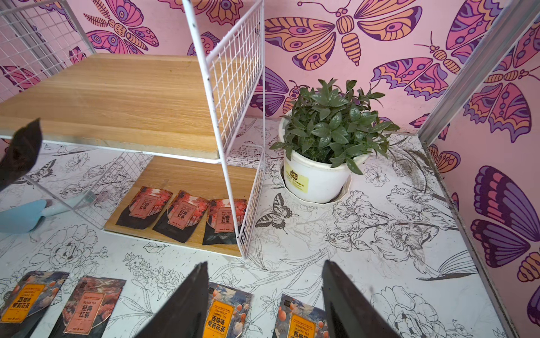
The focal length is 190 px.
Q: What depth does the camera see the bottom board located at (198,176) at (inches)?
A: Around 18.0 inches.
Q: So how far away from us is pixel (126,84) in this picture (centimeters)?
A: Around 24.7 centimeters.
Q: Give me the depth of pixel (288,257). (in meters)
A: Around 0.352 meters.
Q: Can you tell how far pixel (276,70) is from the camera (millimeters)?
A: Around 526 millimeters.
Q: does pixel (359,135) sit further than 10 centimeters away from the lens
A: Yes.
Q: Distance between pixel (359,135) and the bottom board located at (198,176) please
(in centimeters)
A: Around 35.4 centimeters.
